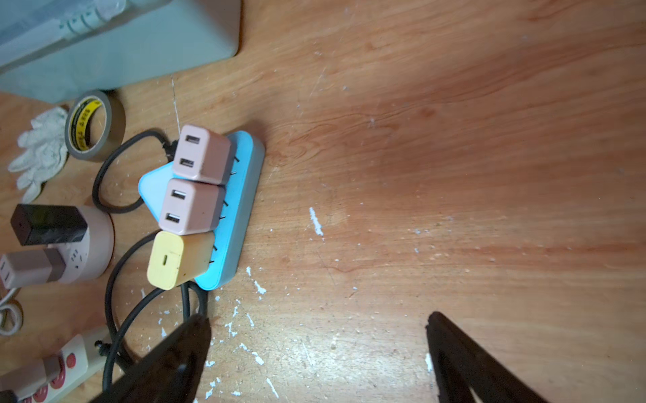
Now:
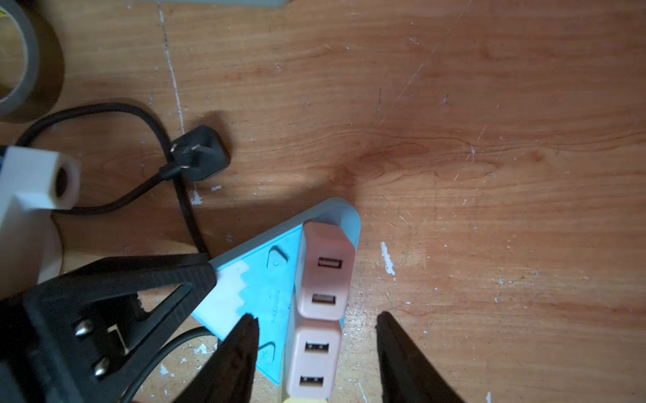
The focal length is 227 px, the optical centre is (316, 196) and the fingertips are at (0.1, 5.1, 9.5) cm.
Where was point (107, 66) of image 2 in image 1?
[145, 119]
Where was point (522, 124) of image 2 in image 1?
[409, 90]
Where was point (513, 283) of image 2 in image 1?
[429, 232]
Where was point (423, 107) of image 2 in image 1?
[330, 96]
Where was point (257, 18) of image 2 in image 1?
[222, 68]
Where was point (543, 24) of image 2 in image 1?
[410, 13]
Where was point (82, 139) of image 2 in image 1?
[130, 166]
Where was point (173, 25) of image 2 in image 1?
[178, 86]
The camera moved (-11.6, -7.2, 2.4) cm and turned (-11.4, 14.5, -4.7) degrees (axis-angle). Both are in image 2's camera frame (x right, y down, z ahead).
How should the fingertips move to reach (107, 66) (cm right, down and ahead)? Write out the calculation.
Match in image 1: (145, 119)
Lens distortion: small
With the camera's turn undone = (145, 119) rotated by (11.4, -14.5, 4.7) degrees = (11, 6)
Shift in x = 11 - 107 = -96 px
Pixels from centre = 11 - 316 = -305 px
Depth = (focal length · move right - pixels from centre · move ahead) / shift = (227 · (-11.6) - (-305) · 2.4) / (-96) = (-2633.2 - (-732)) / (-96) = -1901.2 / (-96) = 19.8 cm
Right of the camera ≈ -18.3 cm
Down from the camera ≈ -10.6 cm
Offset = (right, down, depth) - fingertips = (-18.3, -10.6, 19.8) - (0.1, 5.1, 9.5) = (-18.4, -15.7, 10.3) cm
Between the fingers? no
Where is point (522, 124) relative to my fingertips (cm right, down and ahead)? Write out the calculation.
Match in image 1: (409, 90)
Lens distortion: small
With the camera's turn undone = (409, 90) rotated by (11.4, -14.5, 4.7) degrees = (364, 46)
Shift in x = 364 - 522 = -158 px
Pixels from centre = 364 - 316 = 48 px
Depth = (focal length · move right - pixels from centre · move ahead) / shift = (227 · (-11.6) - 48 · 2.4) / (-158) = (-2633.2 - 115.2) / (-158) = -2748.4 / (-158) = 17.4 cm
Right of the camera ≈ 16.0 cm
Down from the camera ≈ -5.1 cm
Offset = (right, down, depth) - fingertips = (16.0, -5.1, 17.4) - (0.1, 5.1, 9.5) = (15.9, -10.2, 7.9) cm
Between the fingers? no
